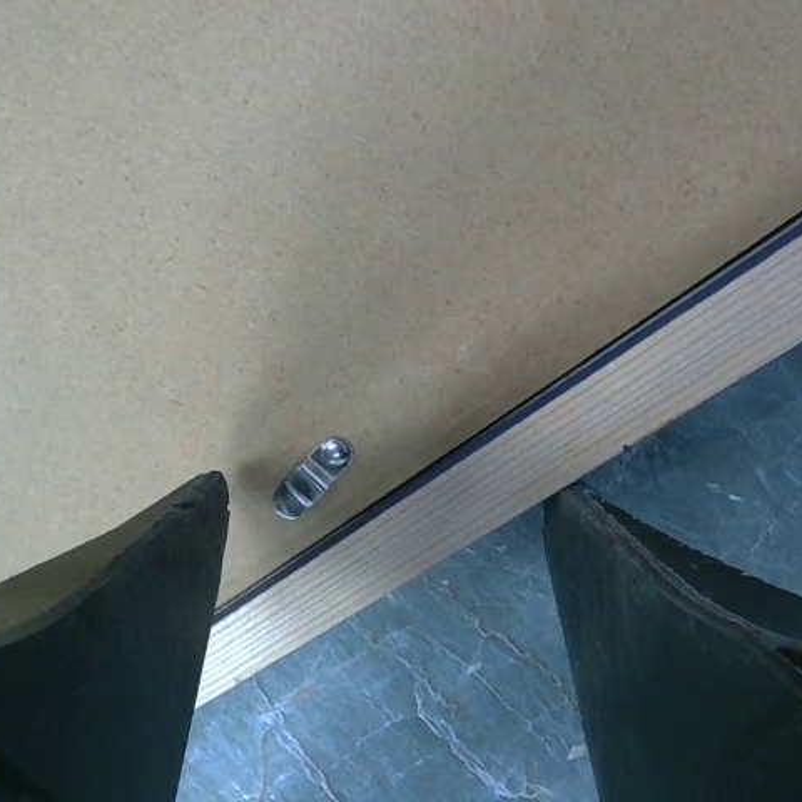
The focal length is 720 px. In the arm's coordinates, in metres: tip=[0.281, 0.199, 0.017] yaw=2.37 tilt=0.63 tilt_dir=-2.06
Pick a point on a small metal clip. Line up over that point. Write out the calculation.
Small metal clip: at (326, 463)
Where the gripper would land: (384, 484)
Offset right in the picture ≈ -0.013 m
Offset up in the picture ≈ 0.003 m
Picture right, in the arm's axes = (cos(yaw), sin(yaw)) = (cos(2.37), sin(2.37)) = (-0.717, 0.697)
Picture up, in the arm's axes = (-sin(yaw), cos(yaw)) = (-0.697, -0.717)
Move = offset right · picture right + offset up · picture up = -0.013 · (-0.717, 0.697) + 0.003 · (-0.697, -0.717) = (0.007, -0.011) m
Target = tip + move = (0.281, 0.199) + (0.007, -0.011) = (0.288, 0.188) m
Distance to move = √(0.007² + (-0.011)²) = 0.013 m
Lined up before the move (within 0.02 m)? 0.013 < 0.02, so yes
